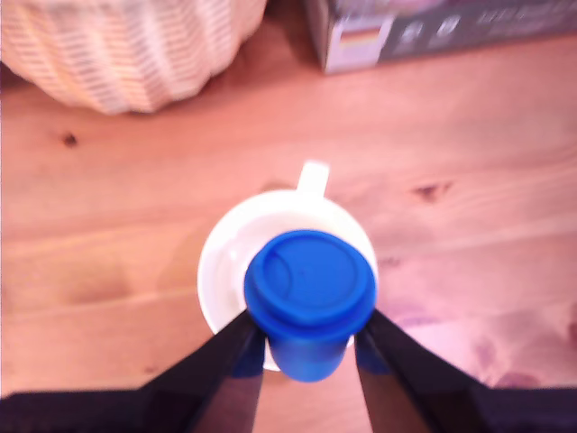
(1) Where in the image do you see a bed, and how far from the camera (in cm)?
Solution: This photo doesn't show any bed.
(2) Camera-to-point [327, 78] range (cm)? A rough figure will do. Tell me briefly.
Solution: Close to 31 cm.
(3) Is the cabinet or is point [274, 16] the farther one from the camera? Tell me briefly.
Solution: There isn't a cabinet in this view.
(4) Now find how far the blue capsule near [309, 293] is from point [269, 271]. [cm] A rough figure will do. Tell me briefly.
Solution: Roughly 1 cm in a straight line.
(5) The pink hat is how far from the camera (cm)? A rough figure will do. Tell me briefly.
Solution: I don't see any pink hat in this image.
